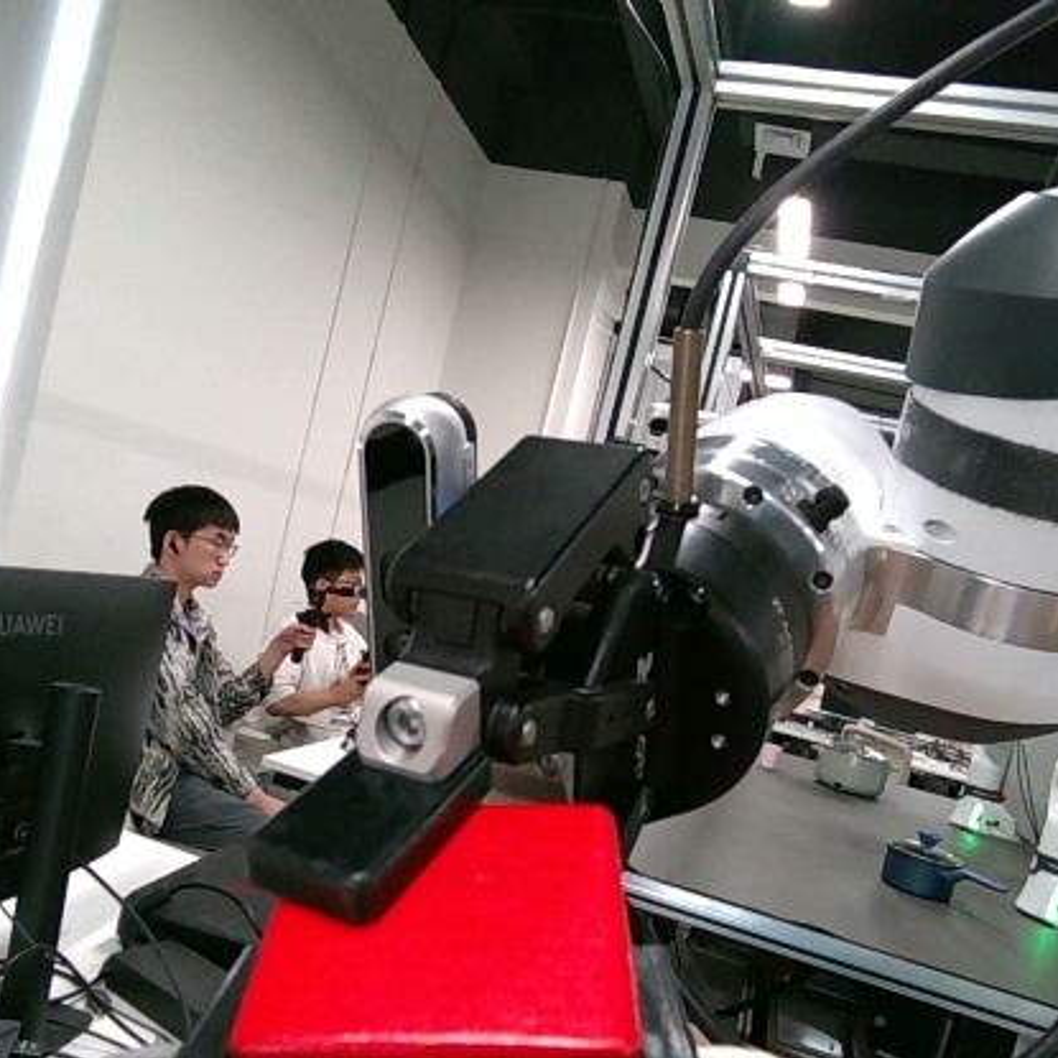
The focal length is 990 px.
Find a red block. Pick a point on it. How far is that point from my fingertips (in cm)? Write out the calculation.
Where the fingertips would meet: pixel (453, 996), depth ≈ 16.4 cm
Red block: pixel (442, 1056), depth ≈ 11.6 cm
Ahead = object depth - fingertip depth = 11.6 - 16.4 = -4.8 cm
Right of the fingertips ≈ 0.2 cm
Down from the fingertips ≈ -1.1 cm
Total distance = √(ahead² + right² + down²) = √((-4.8)² + 0.2² + (-1.1)²) = 4.9 cm
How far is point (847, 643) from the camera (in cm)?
29.4
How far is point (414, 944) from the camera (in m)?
0.131
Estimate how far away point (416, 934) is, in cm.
13.2
